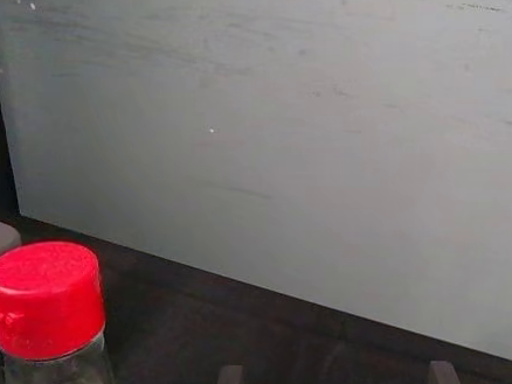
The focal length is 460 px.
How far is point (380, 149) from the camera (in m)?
0.654
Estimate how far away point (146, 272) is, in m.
0.428
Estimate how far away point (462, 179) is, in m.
0.638
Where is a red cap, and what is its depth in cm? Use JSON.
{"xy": [41, 293], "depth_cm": 12.0}
